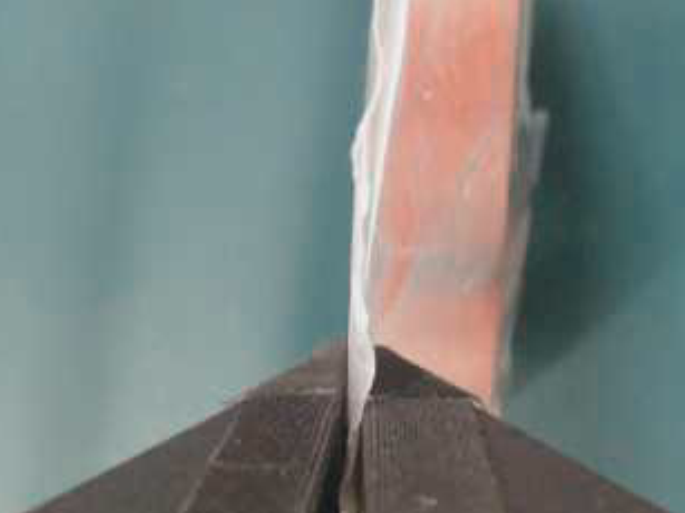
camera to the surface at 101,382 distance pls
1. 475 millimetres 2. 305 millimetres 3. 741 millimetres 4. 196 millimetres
2. 305 millimetres
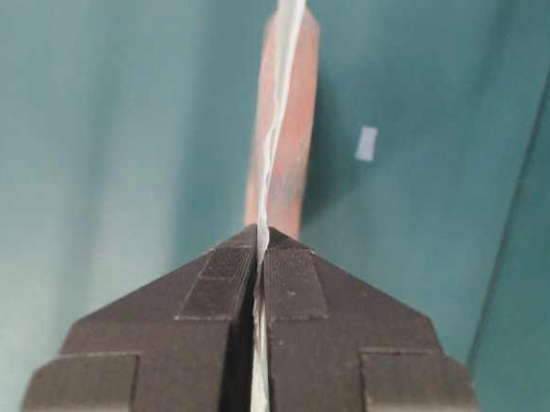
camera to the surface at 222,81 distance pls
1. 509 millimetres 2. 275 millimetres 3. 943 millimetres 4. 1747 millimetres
2. 275 millimetres
